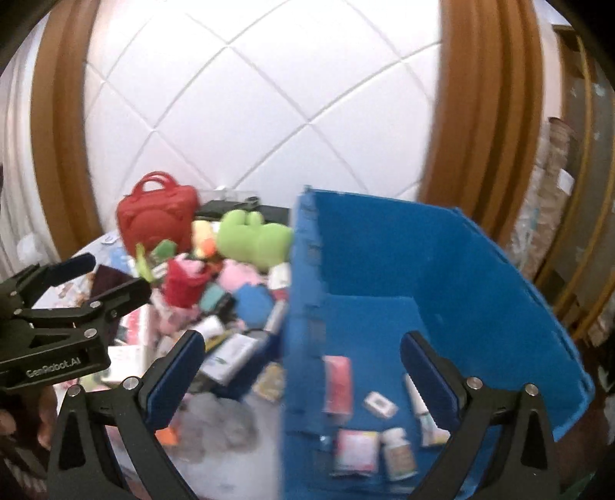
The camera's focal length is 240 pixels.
Question: Can you tell how far the surface at (374, 129) is from the camera? Give it in inches.
Answer: 26.7

Question: Work out how far the surface at (246, 382) is from the camera's viewpoint. Give it in inches.
Answer: 15.8

Question: How far away from the viewer does the hard blue plastic crate at (442, 246) sit? Give it in inches.
Answer: 20.8

Question: Report the point-to-point distance between the white pill bottle at (400, 454) and the hard blue plastic crate at (442, 246). Give it in inches.
Answer: 18.9

